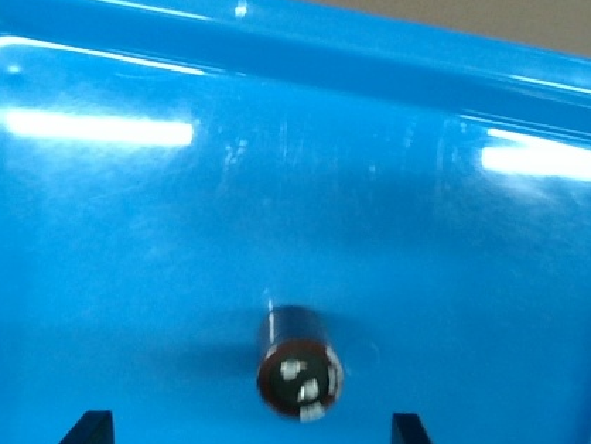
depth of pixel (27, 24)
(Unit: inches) approx. 7.9 in
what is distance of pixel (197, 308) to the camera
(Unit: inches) approx. 9.0 in
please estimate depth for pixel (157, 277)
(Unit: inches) approx. 8.9 in
